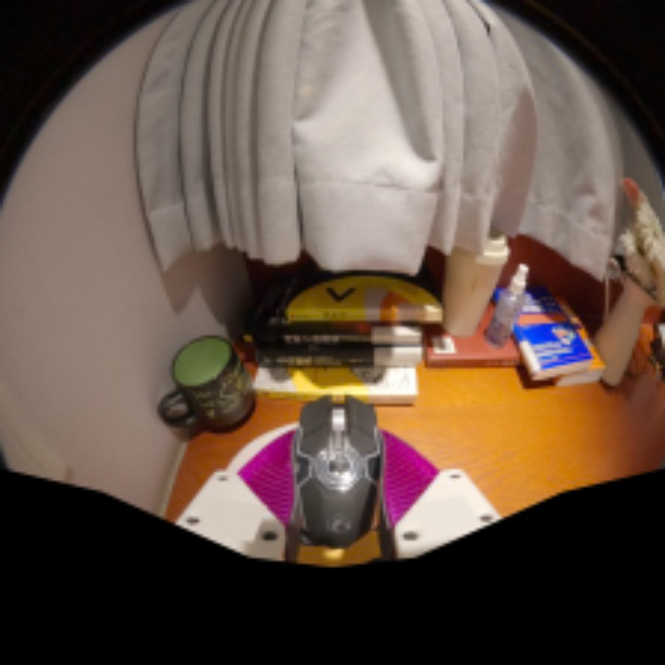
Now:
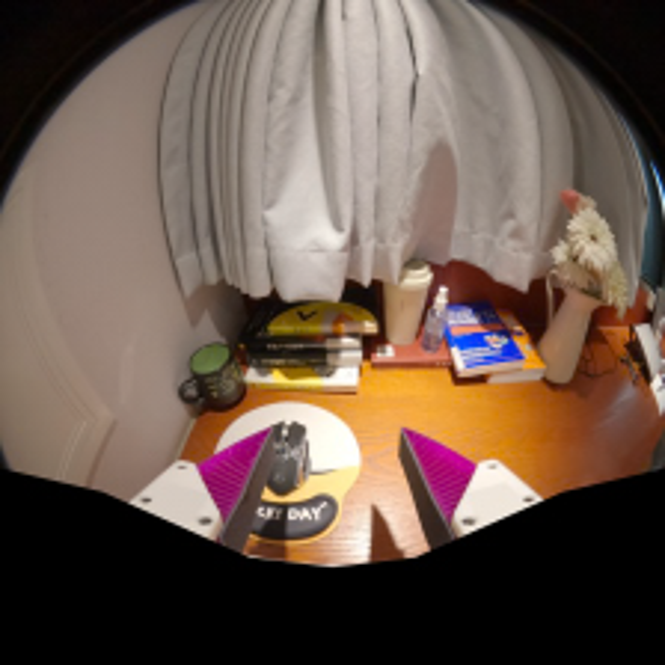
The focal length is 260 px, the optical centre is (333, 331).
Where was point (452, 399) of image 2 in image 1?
[525, 408]
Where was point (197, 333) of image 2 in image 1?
[183, 322]
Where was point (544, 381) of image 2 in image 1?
[601, 383]
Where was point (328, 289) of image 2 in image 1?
[404, 251]
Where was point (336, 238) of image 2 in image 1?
[422, 170]
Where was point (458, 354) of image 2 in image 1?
[531, 351]
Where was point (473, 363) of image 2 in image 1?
[548, 363]
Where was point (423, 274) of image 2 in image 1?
[500, 246]
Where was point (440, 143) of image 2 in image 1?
[526, 92]
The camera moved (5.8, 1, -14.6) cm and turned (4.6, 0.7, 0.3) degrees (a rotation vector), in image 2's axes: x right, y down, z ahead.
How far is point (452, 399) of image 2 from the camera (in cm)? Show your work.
Same point in image 1: (525, 408)
Lens distortion: too large to triangulate
Estimated depth ≈ 42.5 cm
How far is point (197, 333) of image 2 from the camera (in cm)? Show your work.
Same point in image 1: (183, 322)
Lens distortion: too large to triangulate
Estimated depth ≈ 44.5 cm
